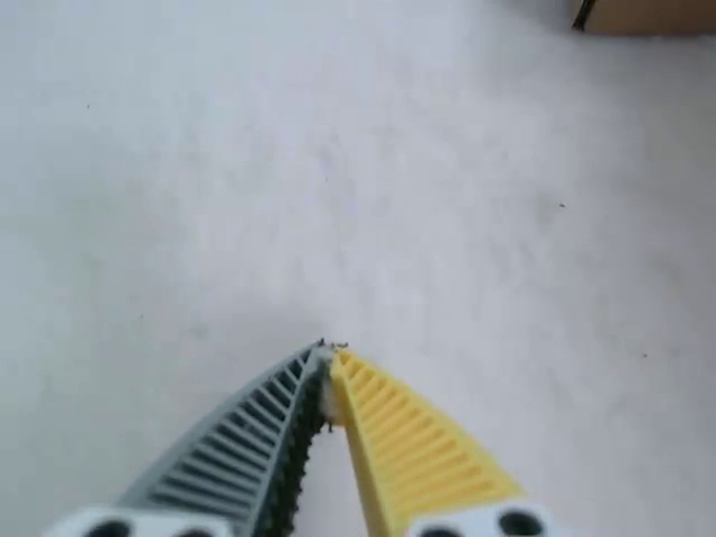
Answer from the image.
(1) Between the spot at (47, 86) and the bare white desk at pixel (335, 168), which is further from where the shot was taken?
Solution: spot at (47, 86)
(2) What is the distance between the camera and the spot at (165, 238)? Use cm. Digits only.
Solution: 18.9
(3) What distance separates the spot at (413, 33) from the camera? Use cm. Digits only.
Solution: 20.4
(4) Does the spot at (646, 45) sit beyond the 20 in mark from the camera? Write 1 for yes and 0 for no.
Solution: 0
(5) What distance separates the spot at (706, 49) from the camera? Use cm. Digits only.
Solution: 18.5
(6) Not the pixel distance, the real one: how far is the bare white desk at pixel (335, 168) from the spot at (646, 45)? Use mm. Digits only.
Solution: 124
